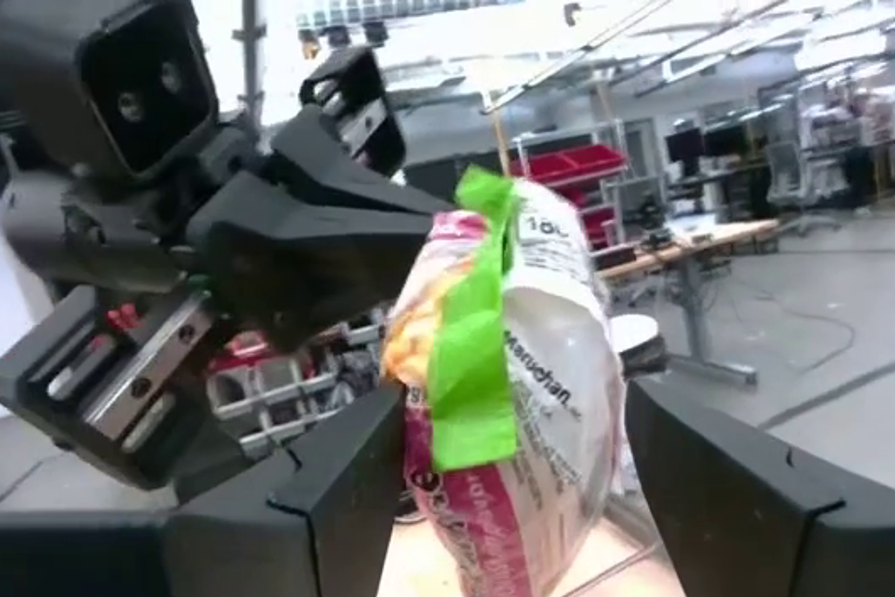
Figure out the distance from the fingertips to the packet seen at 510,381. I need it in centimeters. about 1.5 cm
